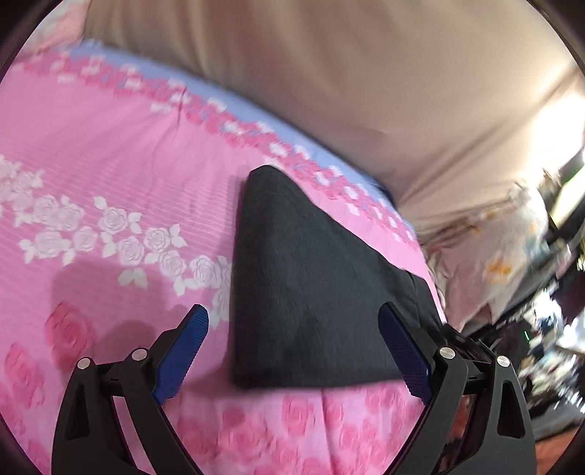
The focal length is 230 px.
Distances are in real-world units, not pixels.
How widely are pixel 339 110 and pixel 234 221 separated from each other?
1.146 ft

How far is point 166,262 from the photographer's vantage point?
14.6 cm

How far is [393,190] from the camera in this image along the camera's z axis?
25.64 inches

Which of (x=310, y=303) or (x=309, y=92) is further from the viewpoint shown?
(x=309, y=92)

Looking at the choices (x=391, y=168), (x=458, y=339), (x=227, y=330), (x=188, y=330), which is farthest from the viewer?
(x=391, y=168)

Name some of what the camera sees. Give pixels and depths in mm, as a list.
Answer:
- beige sheet (329, 73): 320 mm
- pink rose bedspread (110, 164): 144 mm

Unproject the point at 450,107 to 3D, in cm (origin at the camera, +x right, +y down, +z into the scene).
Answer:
(35.7, -31.2, 34.4)

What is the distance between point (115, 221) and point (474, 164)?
2.562 feet

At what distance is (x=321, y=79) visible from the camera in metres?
0.334

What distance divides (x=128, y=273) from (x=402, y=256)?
549 millimetres

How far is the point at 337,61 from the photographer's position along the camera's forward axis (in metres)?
0.294

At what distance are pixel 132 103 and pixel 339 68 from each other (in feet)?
1.116

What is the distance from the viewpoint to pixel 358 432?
0.521 ft

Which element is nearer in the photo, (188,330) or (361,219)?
(188,330)

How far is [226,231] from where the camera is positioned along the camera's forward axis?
0.202 metres

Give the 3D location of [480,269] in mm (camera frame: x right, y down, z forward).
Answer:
(628, 81, 560)

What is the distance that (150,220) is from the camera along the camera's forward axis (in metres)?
0.153

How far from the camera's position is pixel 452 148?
461 mm
